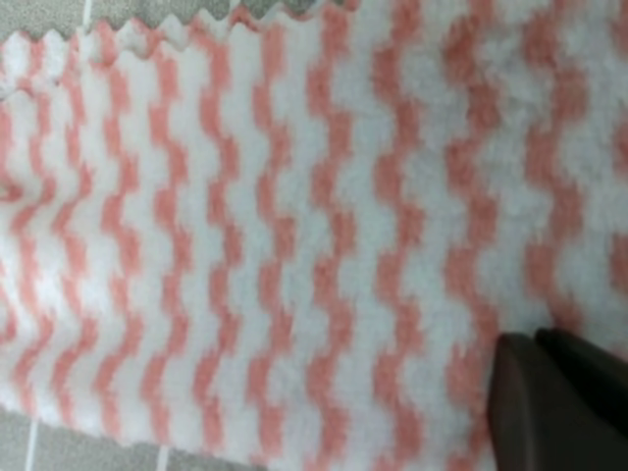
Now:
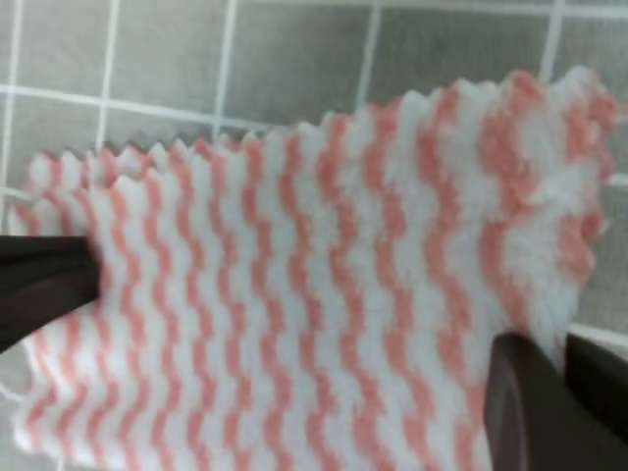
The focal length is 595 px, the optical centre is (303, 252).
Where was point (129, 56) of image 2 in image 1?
out of view
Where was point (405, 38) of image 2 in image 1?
out of view
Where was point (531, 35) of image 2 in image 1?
out of view
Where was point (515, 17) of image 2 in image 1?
out of view
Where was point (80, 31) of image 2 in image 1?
out of view
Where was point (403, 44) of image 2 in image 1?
out of view
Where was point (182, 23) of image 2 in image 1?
out of view
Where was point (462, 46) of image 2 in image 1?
out of view
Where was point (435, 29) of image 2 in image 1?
out of view
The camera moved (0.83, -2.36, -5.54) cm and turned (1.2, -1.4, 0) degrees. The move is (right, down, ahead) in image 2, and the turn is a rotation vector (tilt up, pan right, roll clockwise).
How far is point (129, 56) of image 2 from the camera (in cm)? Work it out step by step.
Match in image 1: out of view, so can't triangulate
Depth by eye ≈ 21.8 cm
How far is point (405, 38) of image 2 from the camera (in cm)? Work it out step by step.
Match in image 1: out of view, so can't triangulate
Depth by eye ≈ 17.4 cm
